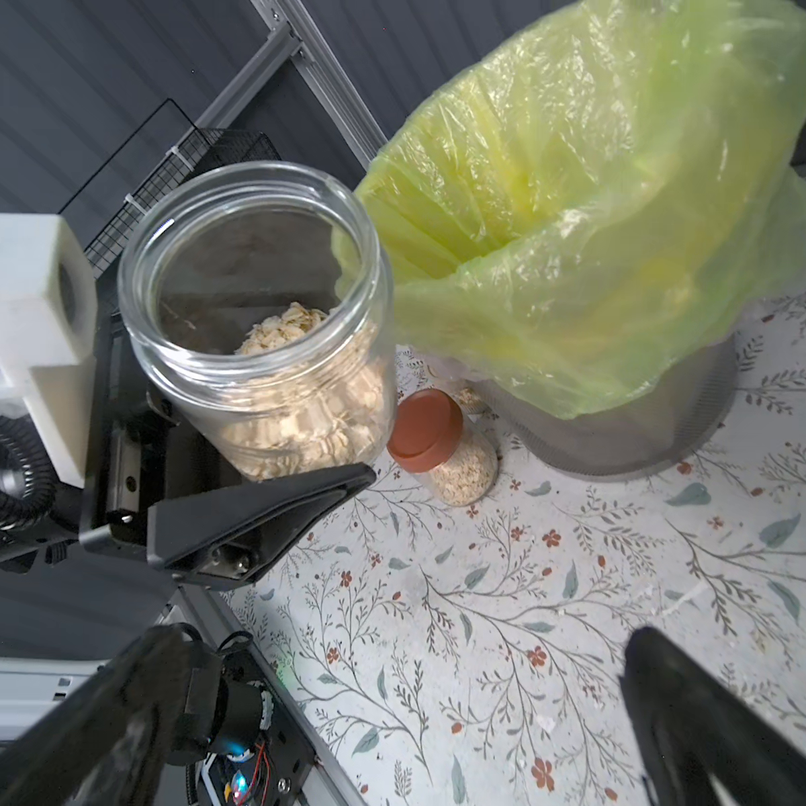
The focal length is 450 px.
Would getting the jar at x=232, y=247 to the lid at x=428, y=421 involve moving it closer to the camera or farther from the camera?
Answer:
farther
Which lateral direction should the jar at x=232, y=247 be displaced in so that it is horizontally centred in the frame, the camera remaining stationary?
Answer:
right
left or right: which way does the jar at x=232, y=247 go to reach the lid at x=428, y=421?
Answer:
right
From the wrist camera's view, toward which side should the yellow-green bag at x=514, y=186 be moved to get in line with the gripper?
Answer:
left
